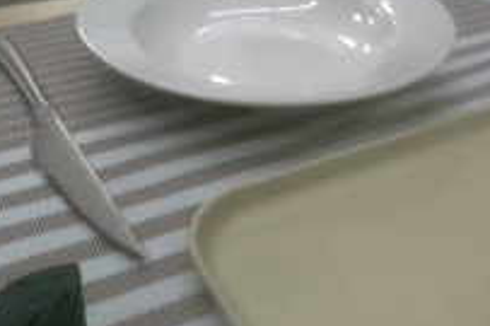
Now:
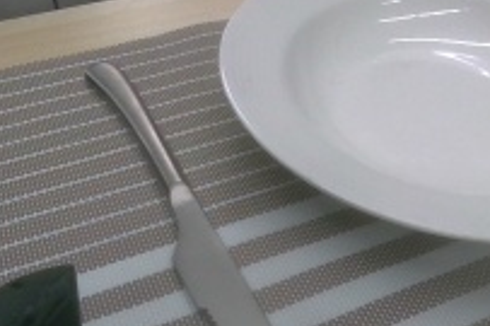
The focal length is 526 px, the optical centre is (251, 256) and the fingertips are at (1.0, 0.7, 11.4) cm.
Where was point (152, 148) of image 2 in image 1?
[25, 85]
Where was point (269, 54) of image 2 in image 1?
[121, 14]
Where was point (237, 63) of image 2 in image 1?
[92, 19]
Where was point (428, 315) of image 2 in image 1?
[233, 177]
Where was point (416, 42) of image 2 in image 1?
[240, 13]
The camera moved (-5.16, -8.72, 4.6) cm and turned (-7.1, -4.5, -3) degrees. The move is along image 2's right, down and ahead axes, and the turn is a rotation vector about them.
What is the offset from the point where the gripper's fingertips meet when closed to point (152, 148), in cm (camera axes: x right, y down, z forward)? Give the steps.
Same point in image 1: (25, 85)
Lens distortion: small
Corrected for the turn = (25, 85) rotated by (7.1, 4.5, 3) degrees = (74, 5)
Parallax in y = 5 − 148 = -143 px
Pixels from centre = 5 − 256 = -251 px
Depth = (focal length × move down − pixels from centre × move ahead) / parallax = (526 × (-8.72) − (-251) × 4.6) / (-143) = (-4586.72 − (-1154.6)) / (-143) = -3432.12 / (-143) = 24.0 cm
Right of the camera = (x − centre x) × depth / focal length = (152 − 251) × 24.0 / 526 = -4.5 cm
Down from the camera = (y − centre y) × depth / focal length = (148 − 256) × 24.0 / 526 = -4.9 cm
From the fingertips = (right, down, depth) − fingertips = (-4.5, -4.9, 24.0) − (1.0, 0.7, 11.4) = (-5.5, -5.6, 12.6) cm
Between the fingers? no
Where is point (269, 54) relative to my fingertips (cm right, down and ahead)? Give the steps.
Same point in image 1: (121, 14)
Lens distortion: small
Corrected for the turn = (121, 14) rotated by (7.1, 4.5, 3) degrees = (172, -71)
Parallax in y = -71 − 54 = -125 px
Pixels from centre = -71 − 256 = -327 px
Depth = (focal length × move down − pixels from centre × move ahead) / parallax = (526 × (-8.72) − (-327) × 4.6) / (-125) = (-4586.72 − (-1504.2)) / (-125) = -3082.52 / (-125) = 24.7 cm
Right of the camera = (x − centre x) × depth / focal length = (269 − 251) × 24.7 / 526 = 0.8 cm
Down from the camera = (y − centre y) × depth / focal length = (54 − 256) × 24.7 / 526 = -9.5 cm
From the fingertips = (right, down, depth) − fingertips = (0.8, -9.5, 24.7) − (1.0, 0.7, 11.4) = (-0.2, -10.2, 13.3) cm
Between the fingers? no
